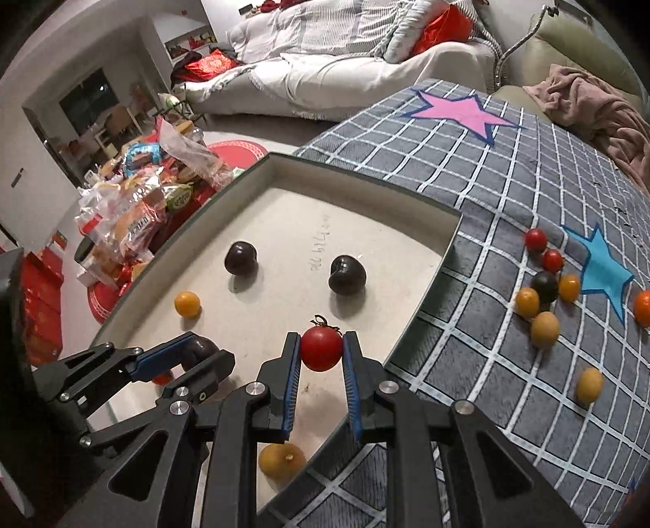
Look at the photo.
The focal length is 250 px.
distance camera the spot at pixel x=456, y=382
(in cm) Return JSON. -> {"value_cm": 13.2}
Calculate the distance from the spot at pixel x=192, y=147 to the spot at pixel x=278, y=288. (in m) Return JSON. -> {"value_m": 0.565}
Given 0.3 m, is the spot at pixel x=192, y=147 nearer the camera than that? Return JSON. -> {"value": false}
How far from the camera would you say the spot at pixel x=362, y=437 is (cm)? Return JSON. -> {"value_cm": 6.1}
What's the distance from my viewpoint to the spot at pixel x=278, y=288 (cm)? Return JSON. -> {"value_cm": 19.1}
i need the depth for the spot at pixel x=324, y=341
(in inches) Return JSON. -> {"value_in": 4.2}
